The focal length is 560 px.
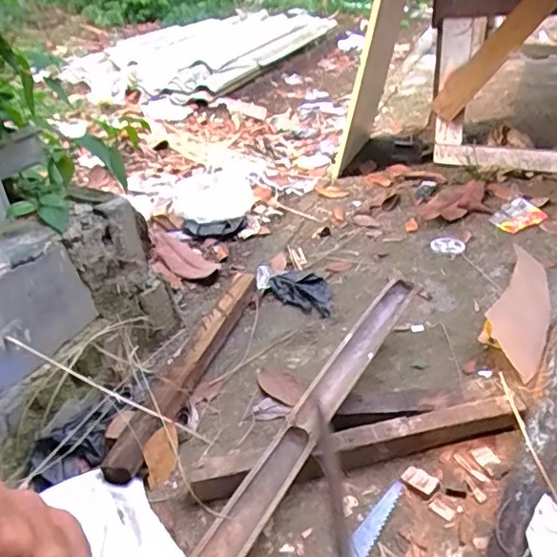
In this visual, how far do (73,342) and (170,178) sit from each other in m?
1.059

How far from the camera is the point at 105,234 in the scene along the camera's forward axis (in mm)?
1222

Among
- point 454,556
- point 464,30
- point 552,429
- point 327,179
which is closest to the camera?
point 454,556

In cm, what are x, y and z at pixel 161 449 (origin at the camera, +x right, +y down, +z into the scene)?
(-22.0, 32.2, 105.5)

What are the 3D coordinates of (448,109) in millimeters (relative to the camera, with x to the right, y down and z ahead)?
(616, -613, 2027)

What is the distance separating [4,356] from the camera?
104.1 cm

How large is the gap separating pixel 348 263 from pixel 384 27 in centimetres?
86.0

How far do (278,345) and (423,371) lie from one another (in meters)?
0.343

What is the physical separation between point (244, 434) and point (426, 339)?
19.65 inches

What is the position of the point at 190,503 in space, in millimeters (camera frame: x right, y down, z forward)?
(-158, 402, 1001)

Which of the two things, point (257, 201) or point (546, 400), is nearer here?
point (546, 400)

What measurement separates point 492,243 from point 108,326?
114.9cm

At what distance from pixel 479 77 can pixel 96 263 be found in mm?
1466

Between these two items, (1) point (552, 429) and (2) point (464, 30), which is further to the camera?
(2) point (464, 30)

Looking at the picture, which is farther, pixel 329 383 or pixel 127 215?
pixel 127 215

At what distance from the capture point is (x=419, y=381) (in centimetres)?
121.1

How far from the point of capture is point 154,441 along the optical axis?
1047 mm

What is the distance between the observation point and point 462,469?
3.276 ft

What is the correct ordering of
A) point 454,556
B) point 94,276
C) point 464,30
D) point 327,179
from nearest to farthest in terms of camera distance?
point 454,556
point 94,276
point 464,30
point 327,179

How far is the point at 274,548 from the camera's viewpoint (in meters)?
0.905

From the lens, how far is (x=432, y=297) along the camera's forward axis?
1465 mm

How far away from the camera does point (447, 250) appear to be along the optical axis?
1662 millimetres

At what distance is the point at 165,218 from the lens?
6.013 ft
